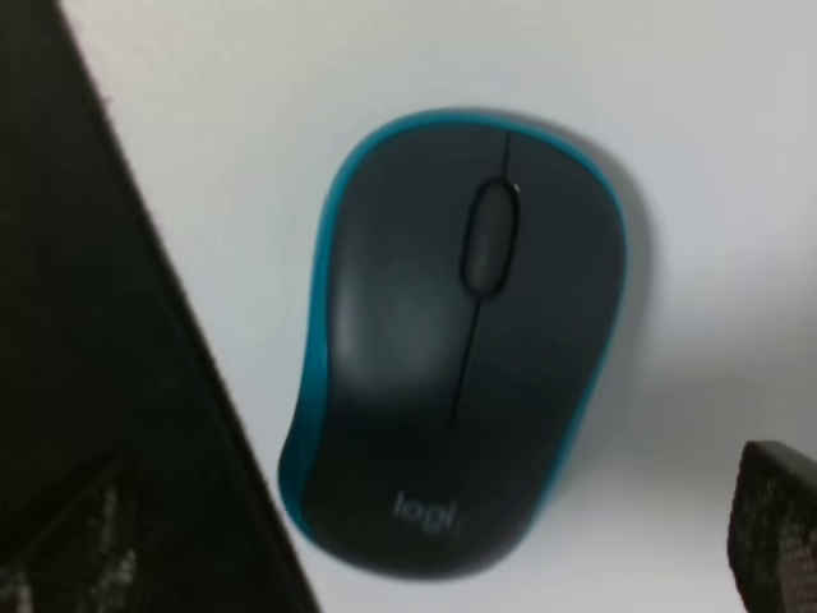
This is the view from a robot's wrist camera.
### How big is the mouse at (469,268) along its longest side?
Options: 35.1 cm | 8.6 cm | 17.4 cm | 70.7 cm
8.6 cm

### Could you tell me the width of the mouse at (469,268)?
Options: 8.1 cm | 5.3 cm
5.3 cm

